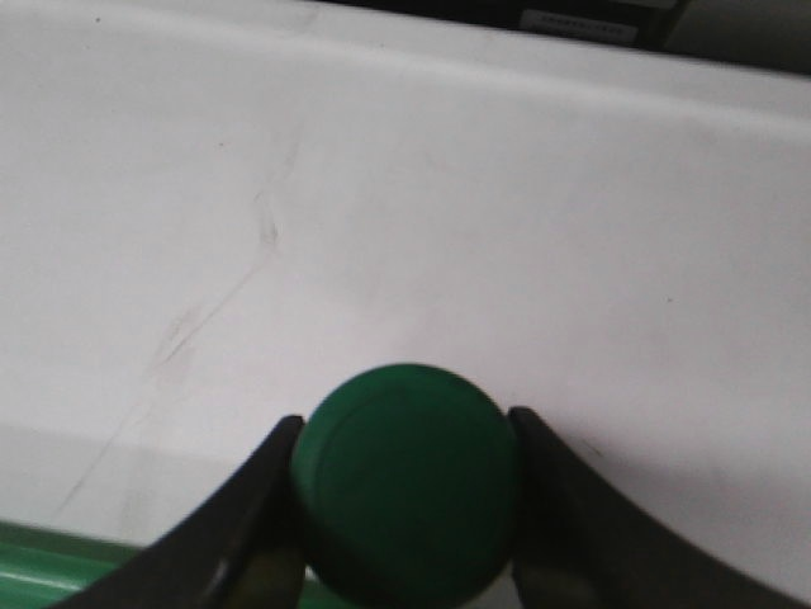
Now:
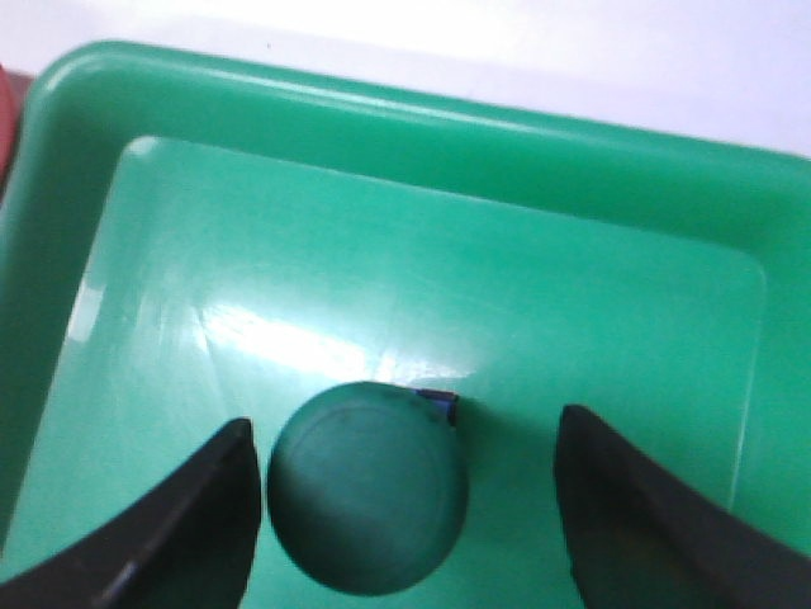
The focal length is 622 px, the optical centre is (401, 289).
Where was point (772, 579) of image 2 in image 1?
on the gripper
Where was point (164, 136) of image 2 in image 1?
out of view
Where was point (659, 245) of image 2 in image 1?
out of view
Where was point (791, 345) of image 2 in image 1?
out of view
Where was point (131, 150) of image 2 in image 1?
out of view
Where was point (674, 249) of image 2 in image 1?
out of view
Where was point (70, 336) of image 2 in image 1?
out of view
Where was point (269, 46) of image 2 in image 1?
out of view
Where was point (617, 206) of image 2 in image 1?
out of view
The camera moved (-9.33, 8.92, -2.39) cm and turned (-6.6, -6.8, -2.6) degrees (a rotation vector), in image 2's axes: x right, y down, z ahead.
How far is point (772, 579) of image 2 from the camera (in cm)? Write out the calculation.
In image 1: it moves with the camera, so can't triangulate
Depth ≈ 6.4 cm
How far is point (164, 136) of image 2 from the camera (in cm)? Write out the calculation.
In image 1: out of view, so can't triangulate
Depth ≈ 21.4 cm
